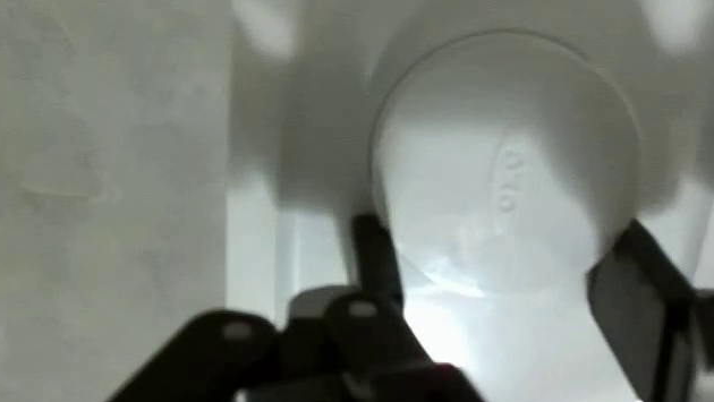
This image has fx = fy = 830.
Operator: I want to know how far the round button at (511, 161) is from the camera. Measure in inches. No need to be exact.
Robot: The camera is 7 inches from the round button at (511, 161).
Operator: 10 inches — is point (612, 155) closer than that to the camera?
Robot: Yep
Operator: Along the viewing direction, how far away is point (552, 19)? Measure in inches. No need to be exact.
Robot: Depth: 7 inches.
Operator: I want the one farther from the camera, point (699, 125) or point (34, 194).
Robot: Point (34, 194) is deeper.
